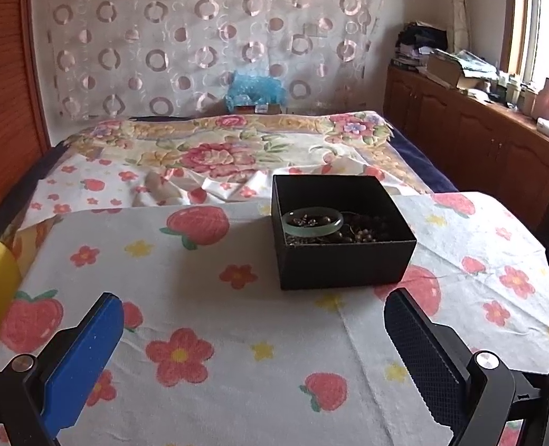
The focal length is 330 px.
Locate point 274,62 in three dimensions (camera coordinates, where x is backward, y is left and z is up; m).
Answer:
(-1.956, -0.012, 1.057)

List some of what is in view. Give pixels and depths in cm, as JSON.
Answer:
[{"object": "flowered cloth", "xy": [256, 371], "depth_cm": 23.5}]

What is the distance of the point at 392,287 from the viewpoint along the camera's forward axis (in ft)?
1.026

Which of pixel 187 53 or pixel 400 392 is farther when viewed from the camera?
pixel 187 53

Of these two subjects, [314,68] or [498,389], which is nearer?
[498,389]

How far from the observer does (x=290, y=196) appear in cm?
38.1

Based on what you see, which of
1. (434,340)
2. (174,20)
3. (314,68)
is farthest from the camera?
(314,68)

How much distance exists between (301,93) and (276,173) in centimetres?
128.3

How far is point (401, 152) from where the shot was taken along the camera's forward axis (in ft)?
4.103

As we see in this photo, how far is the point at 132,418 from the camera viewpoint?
0.621 feet

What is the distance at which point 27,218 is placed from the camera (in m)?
0.626

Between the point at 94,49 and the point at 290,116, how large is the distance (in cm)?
136.7

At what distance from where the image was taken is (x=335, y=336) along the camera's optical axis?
0.871ft

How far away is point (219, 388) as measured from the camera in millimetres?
221

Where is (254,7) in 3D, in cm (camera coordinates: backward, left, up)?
(-170.8, 10.7, 134.6)

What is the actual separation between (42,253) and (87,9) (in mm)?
1978

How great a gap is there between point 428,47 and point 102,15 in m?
2.125

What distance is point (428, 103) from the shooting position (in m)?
1.734
